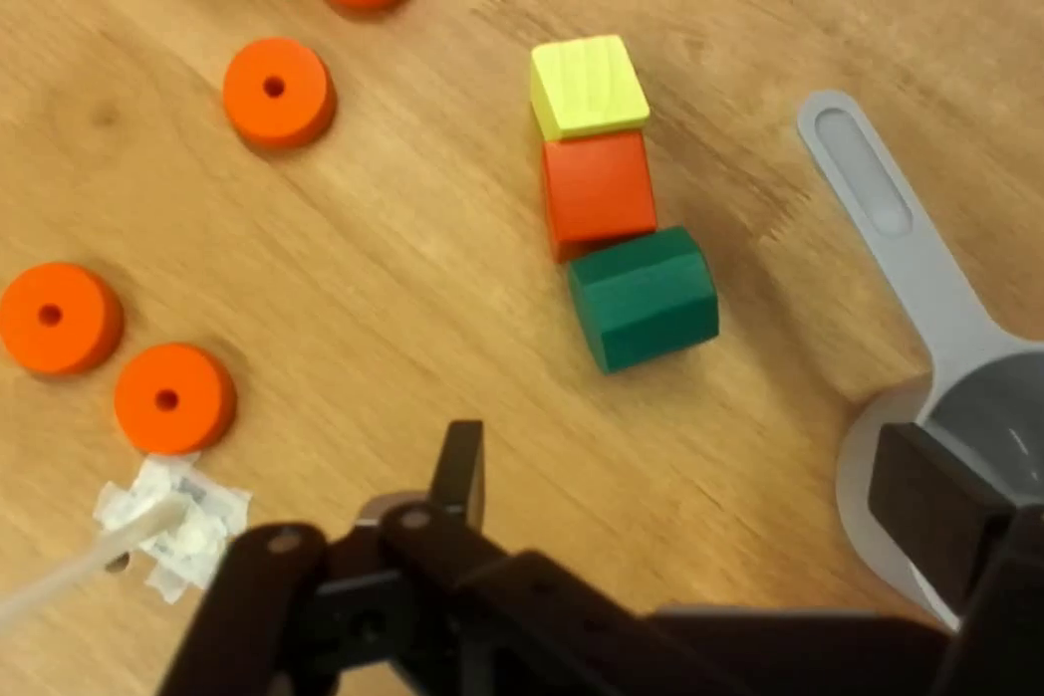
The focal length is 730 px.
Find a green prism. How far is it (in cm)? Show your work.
Pixel: (644, 299)
Opposite edges: (626, 242), (664, 354)
Size in pixels = sqrt((664 - 626)^2 + (354 - 242)^2) = 118 px
Actual size: about 3.7 cm
Depth = focal length * actual size / size in pixels = 730 * 3.7 / 118 = 22.9 cm
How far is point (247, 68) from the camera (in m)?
0.249
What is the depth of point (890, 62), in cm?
26.3
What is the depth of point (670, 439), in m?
0.252
